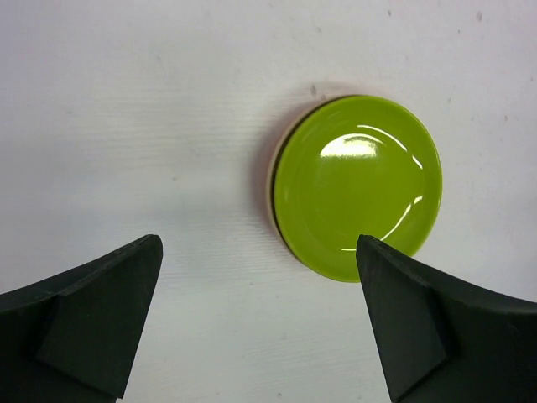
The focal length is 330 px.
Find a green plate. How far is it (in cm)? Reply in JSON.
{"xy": [358, 171], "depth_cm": 28.2}
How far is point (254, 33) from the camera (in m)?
0.26
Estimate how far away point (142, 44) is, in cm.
24.0
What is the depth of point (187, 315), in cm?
28.4
